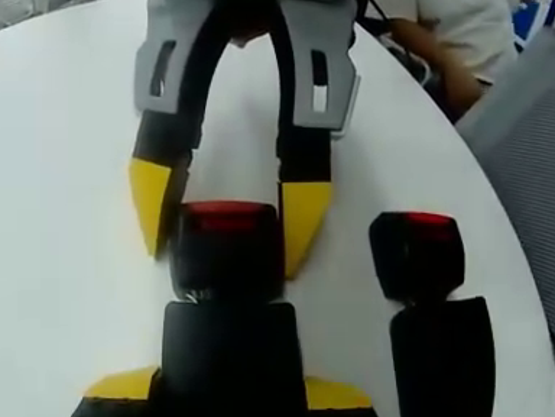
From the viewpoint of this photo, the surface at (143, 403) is 7.2 cm away.
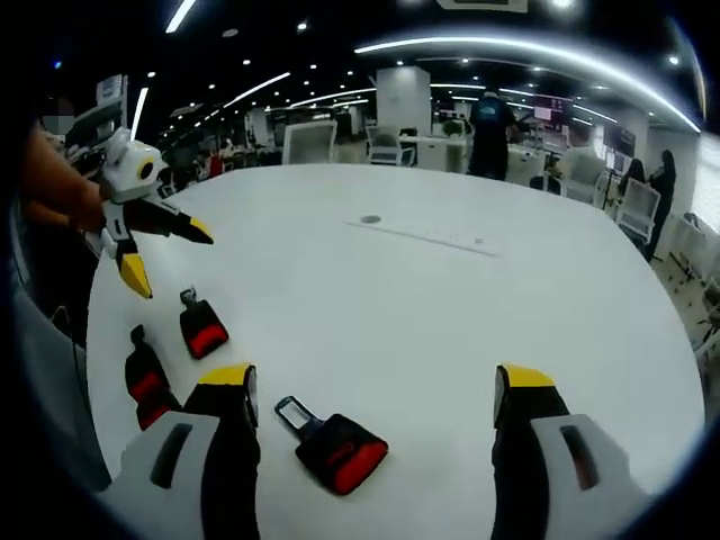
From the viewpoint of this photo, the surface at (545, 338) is 20.1 cm away.
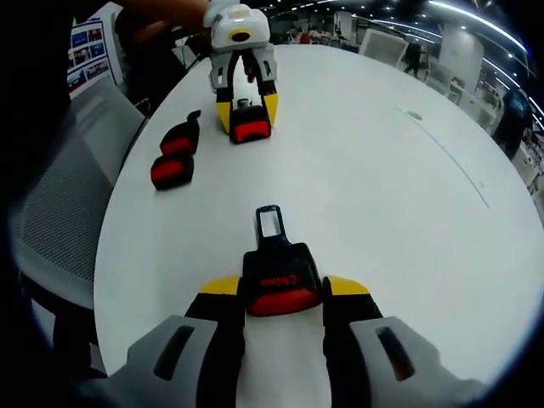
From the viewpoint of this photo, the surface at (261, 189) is 18.4 cm away.
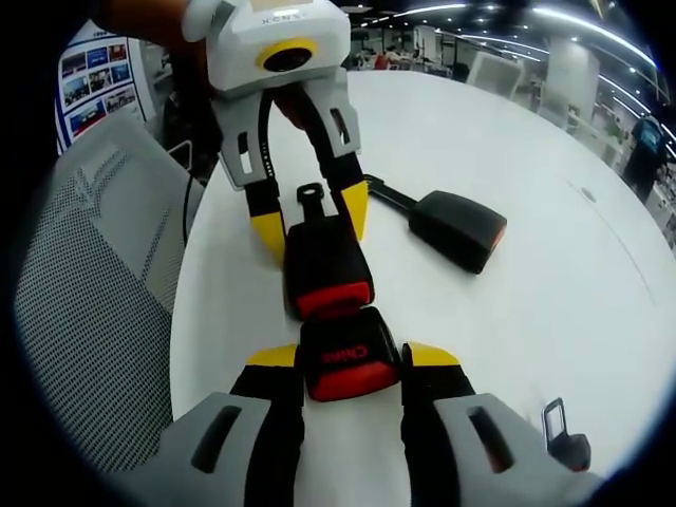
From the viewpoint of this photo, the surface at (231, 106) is 10.4 cm away.
